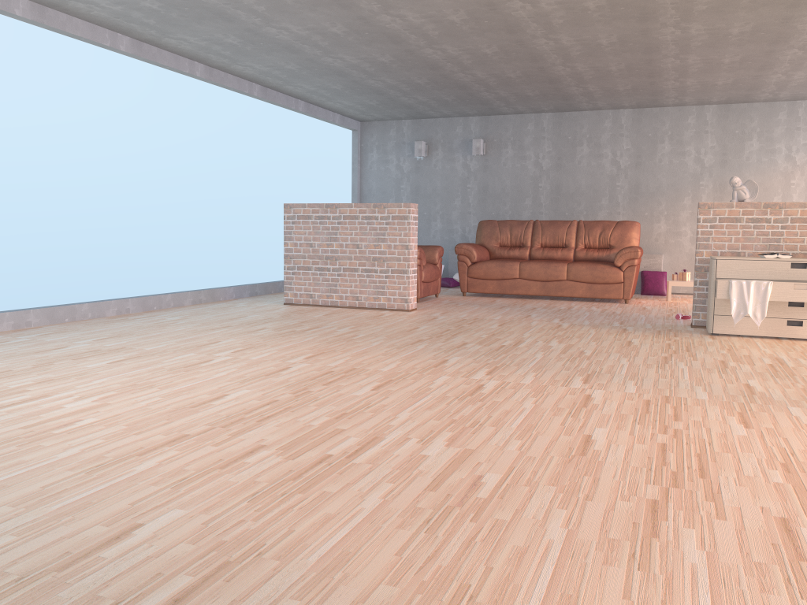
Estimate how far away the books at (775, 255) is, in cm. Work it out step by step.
Opposite edges: (759, 254), (791, 255)
Actual size ≈ 24.9 cm
Size in the image = sqrt((791 - 759)^2 + (255 - 254)^2) = 32 px
Focal length ≈ 700 px
Depth = focal length * actual size / size in the image = 700 * 24.9 / 32 = 544.7 cm
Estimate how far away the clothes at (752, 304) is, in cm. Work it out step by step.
Opposite edges: (758, 280), (758, 327)
Actual size ≈ 34.7 cm
Size in the image = 327 - 280 = 47 px
Depth = focal length * actual size / size in the image = 700 * 34.7 / 47 = 516.8 cm
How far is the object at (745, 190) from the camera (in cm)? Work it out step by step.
Opposite edges: (730, 185), (758, 185)
Actual size ≈ 23.2 cm
Size in the image = 758 - 730 = 28 px
Depth = focal length * actual size / size in the image = 700 * 23.2 / 28 = 580.0 cm
